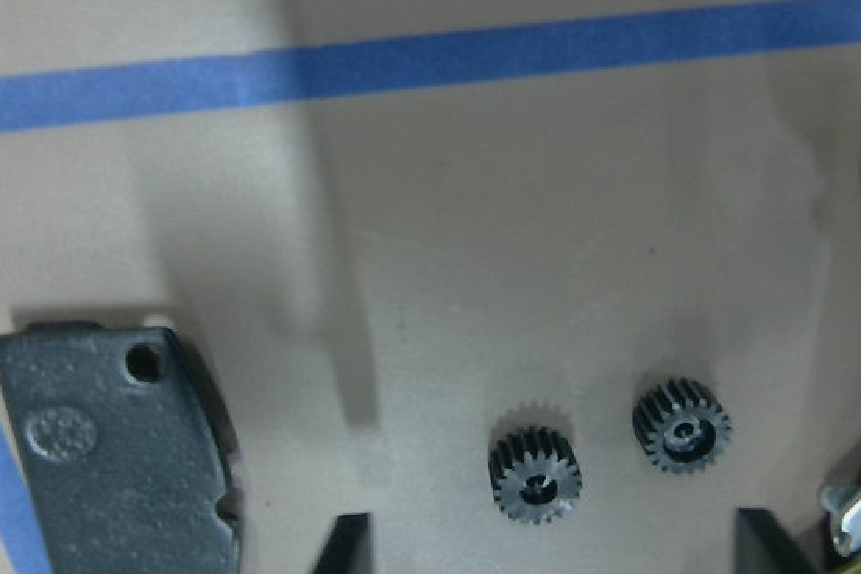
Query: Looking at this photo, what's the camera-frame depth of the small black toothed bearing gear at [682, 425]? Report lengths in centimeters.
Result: 17.2 cm
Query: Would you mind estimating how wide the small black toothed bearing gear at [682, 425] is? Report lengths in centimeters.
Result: 2.1 cm
